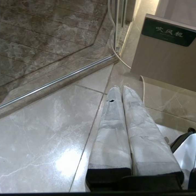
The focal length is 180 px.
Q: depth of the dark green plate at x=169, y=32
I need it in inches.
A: Approx. 12.5 in.
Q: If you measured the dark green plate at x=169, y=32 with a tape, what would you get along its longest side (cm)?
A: Approx. 9.4 cm.
